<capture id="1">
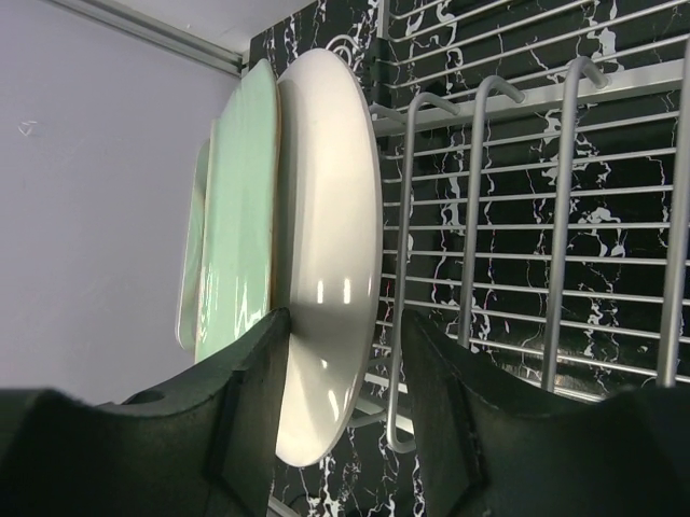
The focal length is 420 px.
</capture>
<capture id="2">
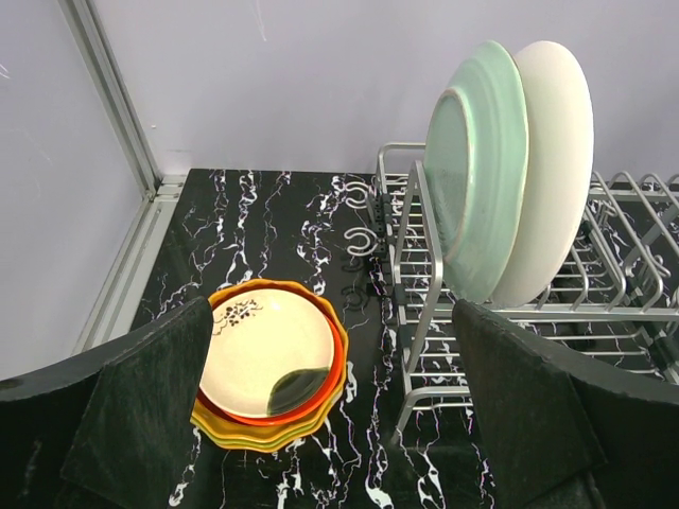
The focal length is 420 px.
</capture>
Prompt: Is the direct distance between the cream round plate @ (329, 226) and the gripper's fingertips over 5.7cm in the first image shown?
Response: no

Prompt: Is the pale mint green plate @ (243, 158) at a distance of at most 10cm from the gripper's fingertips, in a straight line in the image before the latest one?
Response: yes

